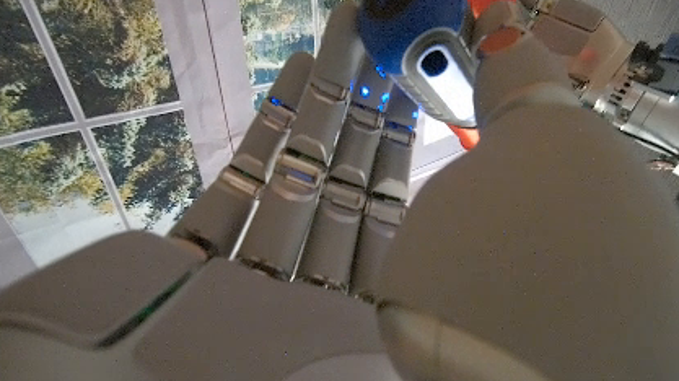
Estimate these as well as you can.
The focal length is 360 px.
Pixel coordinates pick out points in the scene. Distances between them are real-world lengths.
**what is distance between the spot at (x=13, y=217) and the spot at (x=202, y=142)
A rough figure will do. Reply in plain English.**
The Euclidean distance from the spot at (x=13, y=217) to the spot at (x=202, y=142) measures 24 centimetres.

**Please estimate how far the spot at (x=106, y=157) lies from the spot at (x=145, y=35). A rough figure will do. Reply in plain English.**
Straight-line distance, the spot at (x=106, y=157) to the spot at (x=145, y=35): 16 centimetres.

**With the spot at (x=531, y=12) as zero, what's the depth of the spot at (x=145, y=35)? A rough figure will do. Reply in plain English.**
In this image, the spot at (x=145, y=35) is behind the spot at (x=531, y=12) by roughly 15 centimetres.

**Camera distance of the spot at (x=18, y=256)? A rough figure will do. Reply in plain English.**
The spot at (x=18, y=256) sits 53 centimetres from the camera.

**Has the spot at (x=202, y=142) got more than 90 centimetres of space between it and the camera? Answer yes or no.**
no

